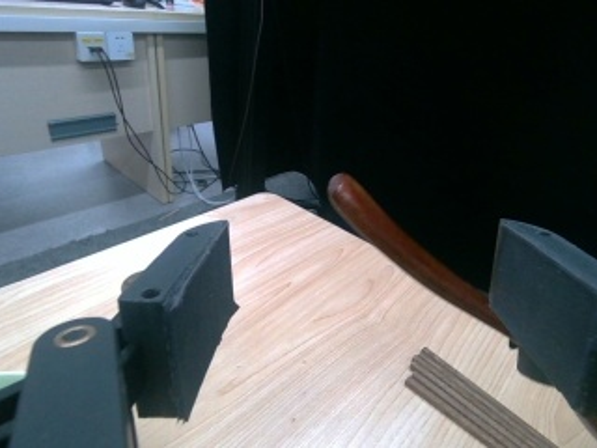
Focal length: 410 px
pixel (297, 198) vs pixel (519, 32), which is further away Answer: Pixel (297, 198)
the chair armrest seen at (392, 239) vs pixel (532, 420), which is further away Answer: Pixel (532, 420)
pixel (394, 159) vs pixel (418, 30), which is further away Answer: Pixel (394, 159)
